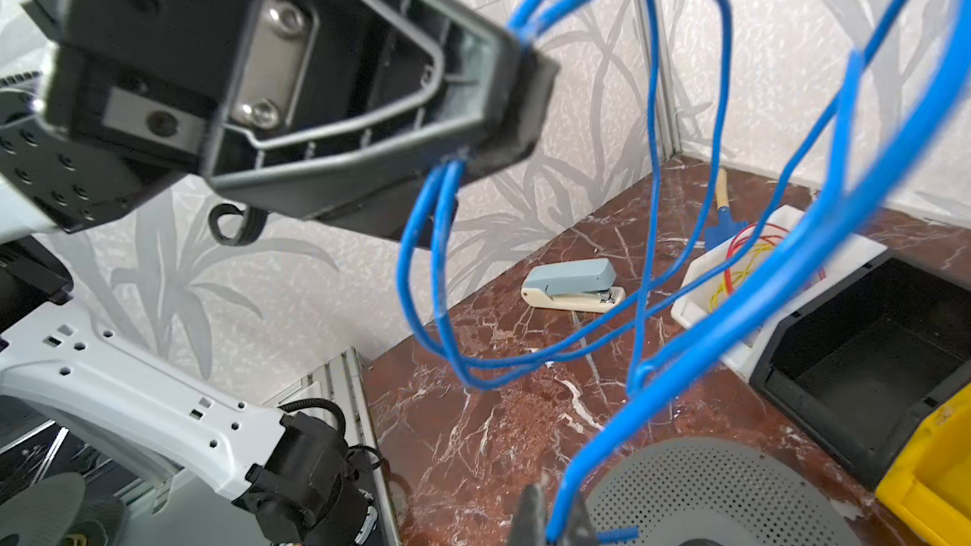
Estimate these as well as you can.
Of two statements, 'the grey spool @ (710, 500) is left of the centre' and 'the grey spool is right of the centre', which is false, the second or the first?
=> the first
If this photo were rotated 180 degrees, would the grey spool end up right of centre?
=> no
